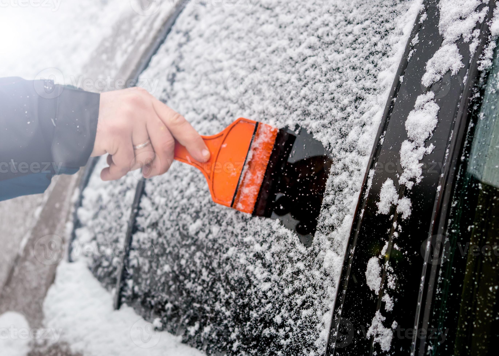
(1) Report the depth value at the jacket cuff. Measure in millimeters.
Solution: 446
